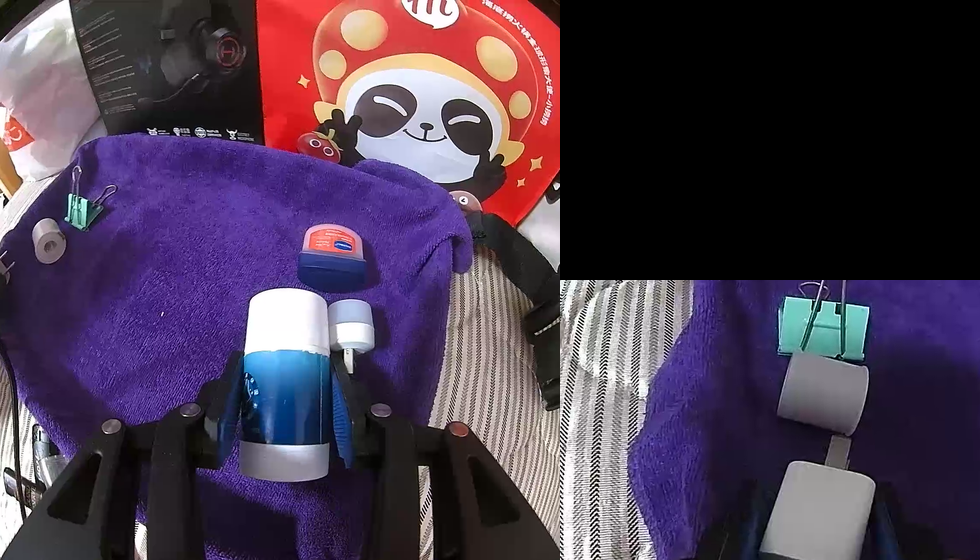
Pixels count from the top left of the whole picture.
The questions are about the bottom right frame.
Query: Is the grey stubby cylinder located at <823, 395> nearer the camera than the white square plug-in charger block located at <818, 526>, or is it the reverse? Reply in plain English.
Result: The white square plug-in charger block sits closer.
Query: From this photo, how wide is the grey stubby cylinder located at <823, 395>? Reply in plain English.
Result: Close to 32 millimeters.
